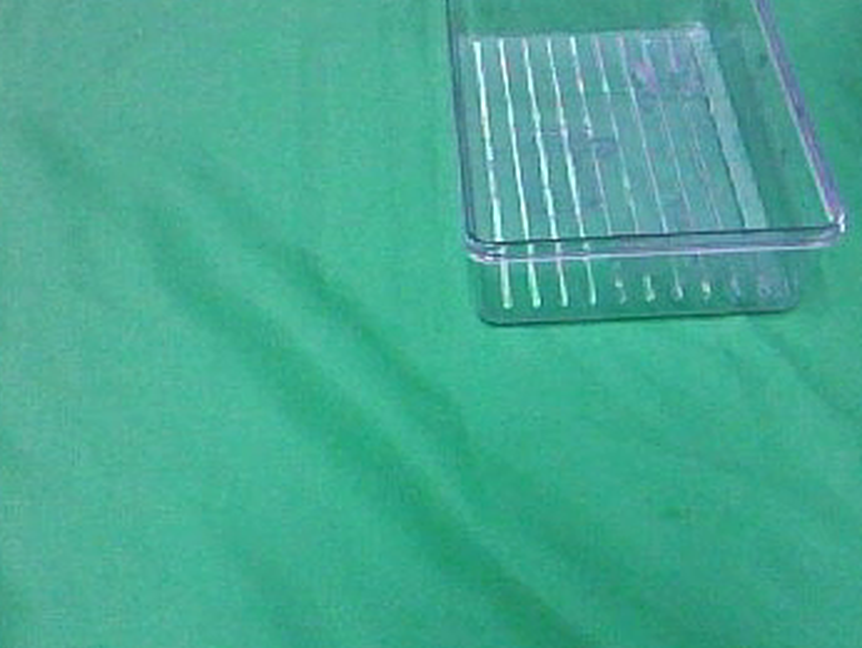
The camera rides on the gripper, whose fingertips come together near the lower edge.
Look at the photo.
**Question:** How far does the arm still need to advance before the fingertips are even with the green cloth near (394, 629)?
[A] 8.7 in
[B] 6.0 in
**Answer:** A

